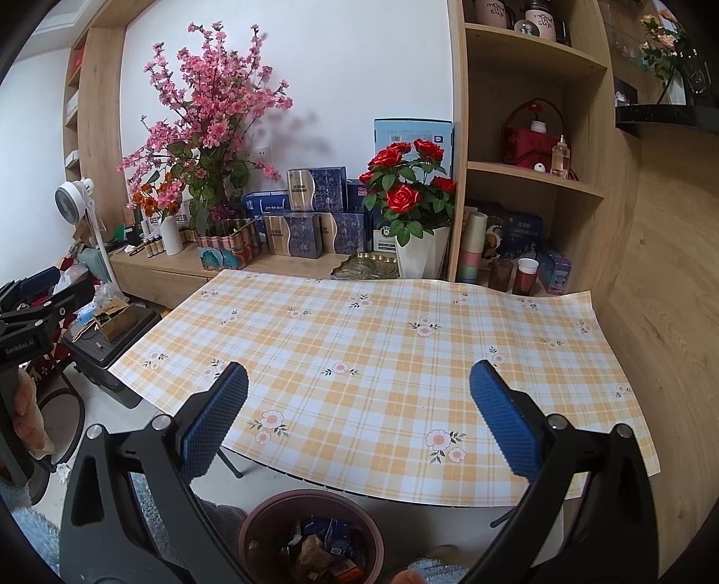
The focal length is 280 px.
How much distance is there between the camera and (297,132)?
101.2 cm

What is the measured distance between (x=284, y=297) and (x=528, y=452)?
2.384 ft

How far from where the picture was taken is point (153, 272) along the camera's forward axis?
1.113 metres

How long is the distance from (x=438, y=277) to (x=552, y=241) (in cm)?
51.4

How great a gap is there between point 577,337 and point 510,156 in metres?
0.592

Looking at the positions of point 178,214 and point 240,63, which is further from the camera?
point 178,214

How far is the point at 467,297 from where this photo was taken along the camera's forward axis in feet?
2.348

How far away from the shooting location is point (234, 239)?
0.915 metres

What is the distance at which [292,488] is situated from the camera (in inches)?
26.98

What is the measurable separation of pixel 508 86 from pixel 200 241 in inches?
50.43

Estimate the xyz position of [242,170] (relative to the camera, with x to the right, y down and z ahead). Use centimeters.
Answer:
(-50.8, -51.1, 105.0)

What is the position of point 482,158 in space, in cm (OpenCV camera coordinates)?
(44.1, -46.3, 84.8)

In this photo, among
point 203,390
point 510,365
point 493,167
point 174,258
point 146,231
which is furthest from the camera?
point 146,231

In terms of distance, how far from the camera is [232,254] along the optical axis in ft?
3.048

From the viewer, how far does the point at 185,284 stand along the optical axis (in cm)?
105.3

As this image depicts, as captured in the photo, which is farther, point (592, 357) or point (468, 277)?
point (468, 277)

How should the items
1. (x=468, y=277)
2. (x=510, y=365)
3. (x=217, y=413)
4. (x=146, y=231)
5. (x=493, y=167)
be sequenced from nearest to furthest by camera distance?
1. (x=217, y=413)
2. (x=510, y=365)
3. (x=493, y=167)
4. (x=468, y=277)
5. (x=146, y=231)

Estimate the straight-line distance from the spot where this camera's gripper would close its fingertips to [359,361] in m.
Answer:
0.415

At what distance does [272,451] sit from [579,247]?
940 millimetres

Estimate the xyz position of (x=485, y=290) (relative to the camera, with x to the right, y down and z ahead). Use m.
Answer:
(0.355, 0.009, 0.728)

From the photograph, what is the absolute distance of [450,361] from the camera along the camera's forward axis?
51.8cm

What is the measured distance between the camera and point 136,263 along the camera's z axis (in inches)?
45.38

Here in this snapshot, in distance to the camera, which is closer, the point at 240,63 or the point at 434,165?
the point at 434,165

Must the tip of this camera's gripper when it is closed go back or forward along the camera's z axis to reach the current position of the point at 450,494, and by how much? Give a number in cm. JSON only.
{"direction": "forward", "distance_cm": 15.6}

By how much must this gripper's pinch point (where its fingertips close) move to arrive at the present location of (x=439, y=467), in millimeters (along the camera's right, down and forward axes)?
(114, 223, 197)

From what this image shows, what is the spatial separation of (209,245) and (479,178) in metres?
1.034

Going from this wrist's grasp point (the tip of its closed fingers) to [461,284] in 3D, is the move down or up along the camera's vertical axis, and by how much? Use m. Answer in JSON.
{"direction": "up", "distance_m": 0.045}
